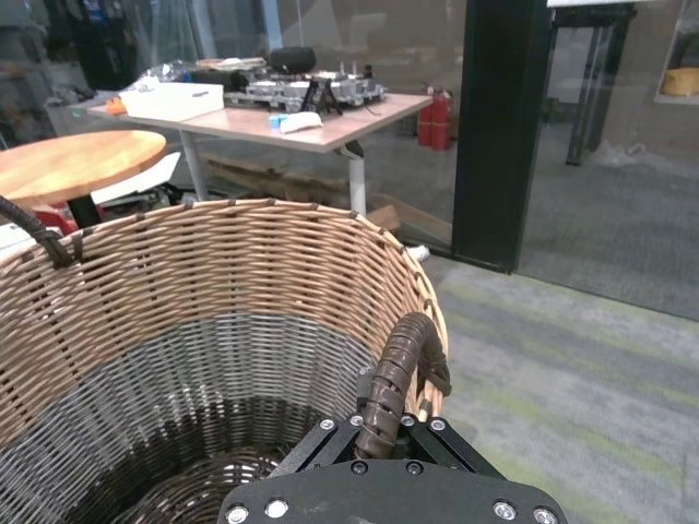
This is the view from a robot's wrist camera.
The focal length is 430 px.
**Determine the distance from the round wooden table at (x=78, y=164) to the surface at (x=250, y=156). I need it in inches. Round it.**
63 in

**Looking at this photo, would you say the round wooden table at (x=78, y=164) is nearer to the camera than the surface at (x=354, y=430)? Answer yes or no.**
No

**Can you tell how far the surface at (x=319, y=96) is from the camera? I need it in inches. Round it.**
57 in

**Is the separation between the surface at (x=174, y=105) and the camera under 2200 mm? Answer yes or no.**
Yes

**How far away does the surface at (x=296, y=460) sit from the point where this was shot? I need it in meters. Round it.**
0.14 m

